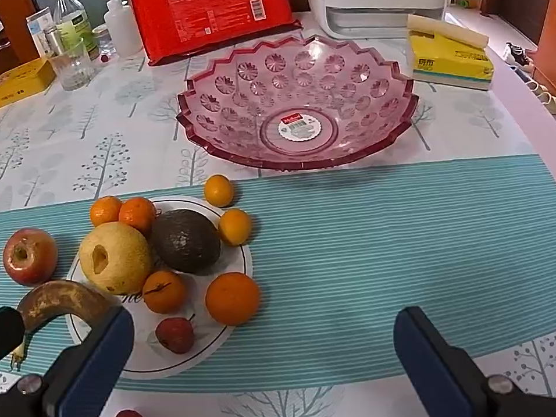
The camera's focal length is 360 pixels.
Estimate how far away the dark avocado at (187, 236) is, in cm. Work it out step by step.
True span ≈ 5.7 cm
Opposite edges: (176, 270), (196, 211)
Apparent span = sqrt((196 - 176)^2 + (270 - 211)^2) = 62 px
Depth = focal length * true span / apparent span = 360 * 5.7 / 62 = 33.1 cm
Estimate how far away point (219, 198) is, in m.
0.37
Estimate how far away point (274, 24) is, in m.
0.61
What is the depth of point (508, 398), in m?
0.06
